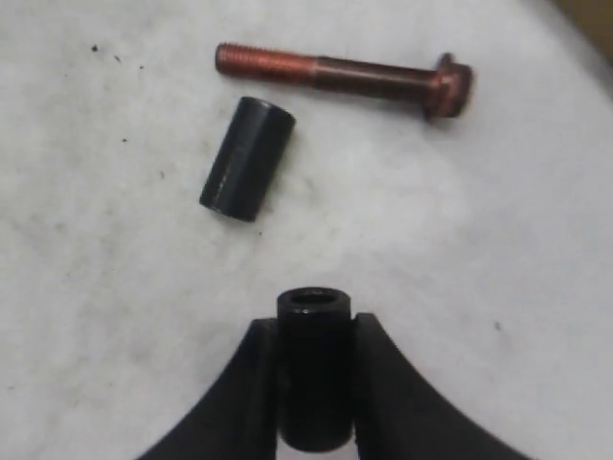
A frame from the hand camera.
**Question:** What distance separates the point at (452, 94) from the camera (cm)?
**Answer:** ~14.8cm

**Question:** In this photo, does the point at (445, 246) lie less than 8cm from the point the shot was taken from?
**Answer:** no

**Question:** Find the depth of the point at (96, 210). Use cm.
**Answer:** ~16.4cm

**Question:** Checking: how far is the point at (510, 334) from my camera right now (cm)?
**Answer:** ~17.5cm

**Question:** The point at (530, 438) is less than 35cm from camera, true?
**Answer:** yes

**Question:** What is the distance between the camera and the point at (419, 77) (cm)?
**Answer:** ~15.2cm

